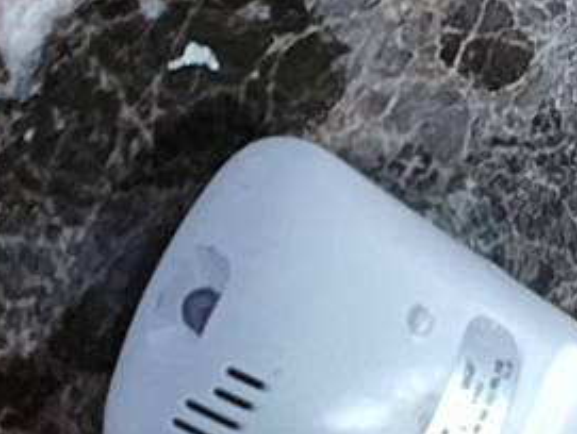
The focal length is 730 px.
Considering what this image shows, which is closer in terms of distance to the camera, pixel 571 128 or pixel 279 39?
pixel 279 39

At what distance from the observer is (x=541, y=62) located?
4.46 inches

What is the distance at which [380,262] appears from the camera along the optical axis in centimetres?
7.9

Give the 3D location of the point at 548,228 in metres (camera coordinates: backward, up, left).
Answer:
(-0.119, -0.002, -0.044)

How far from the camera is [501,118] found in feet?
0.362

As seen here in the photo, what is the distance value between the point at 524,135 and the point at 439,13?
0.085 ft

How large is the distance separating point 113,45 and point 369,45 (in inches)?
1.38

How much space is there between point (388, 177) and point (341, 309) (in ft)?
0.096

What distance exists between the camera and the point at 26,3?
74 mm

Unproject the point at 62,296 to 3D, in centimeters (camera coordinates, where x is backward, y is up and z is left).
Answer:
(-8.0, -0.9, 2.6)

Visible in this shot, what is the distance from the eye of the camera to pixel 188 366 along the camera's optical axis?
0.074 metres

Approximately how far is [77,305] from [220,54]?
0.034 m

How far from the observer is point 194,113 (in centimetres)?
8.6

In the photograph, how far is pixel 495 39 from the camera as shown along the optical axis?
108 millimetres

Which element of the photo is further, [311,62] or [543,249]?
[543,249]

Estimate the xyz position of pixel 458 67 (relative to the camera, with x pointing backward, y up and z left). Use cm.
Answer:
(-10.5, 2.2, -2.5)

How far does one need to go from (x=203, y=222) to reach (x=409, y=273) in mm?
23

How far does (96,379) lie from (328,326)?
0.029 meters

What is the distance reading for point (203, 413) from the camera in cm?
7.4

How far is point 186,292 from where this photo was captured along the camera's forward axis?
0.253 ft

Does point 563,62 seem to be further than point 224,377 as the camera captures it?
Yes
